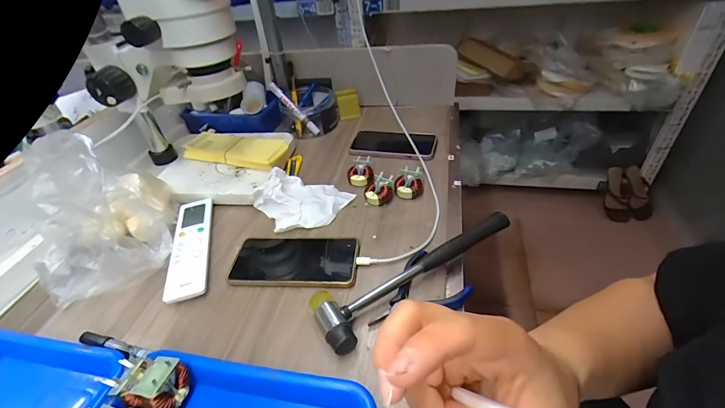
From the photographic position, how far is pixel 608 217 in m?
1.451

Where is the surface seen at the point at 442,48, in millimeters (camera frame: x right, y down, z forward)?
(166, -323, 716)

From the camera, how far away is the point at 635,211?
1404 millimetres

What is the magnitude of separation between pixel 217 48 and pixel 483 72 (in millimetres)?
1056

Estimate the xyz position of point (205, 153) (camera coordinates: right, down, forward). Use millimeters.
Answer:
(-283, -91, 622)

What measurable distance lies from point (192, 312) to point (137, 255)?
0.303 ft

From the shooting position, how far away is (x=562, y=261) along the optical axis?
5.044ft

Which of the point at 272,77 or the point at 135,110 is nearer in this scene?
the point at 135,110

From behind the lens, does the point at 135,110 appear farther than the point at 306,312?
Yes

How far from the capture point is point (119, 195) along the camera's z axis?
1.338ft

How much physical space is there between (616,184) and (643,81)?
411 millimetres

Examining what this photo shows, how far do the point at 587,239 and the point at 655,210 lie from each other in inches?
10.23

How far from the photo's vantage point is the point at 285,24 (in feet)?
4.104

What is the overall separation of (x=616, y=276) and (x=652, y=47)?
35.39 inches

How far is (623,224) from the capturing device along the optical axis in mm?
1439

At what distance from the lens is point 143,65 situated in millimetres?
496

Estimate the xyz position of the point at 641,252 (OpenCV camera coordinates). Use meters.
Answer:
(1.144, 0.200, 1.416)

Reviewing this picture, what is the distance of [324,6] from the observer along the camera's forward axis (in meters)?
1.167

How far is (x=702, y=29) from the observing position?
3.615 feet

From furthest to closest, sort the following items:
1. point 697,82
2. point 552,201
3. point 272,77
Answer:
point 552,201
point 697,82
point 272,77

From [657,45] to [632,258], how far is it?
82.2 cm

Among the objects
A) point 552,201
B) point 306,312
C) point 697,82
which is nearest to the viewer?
point 306,312
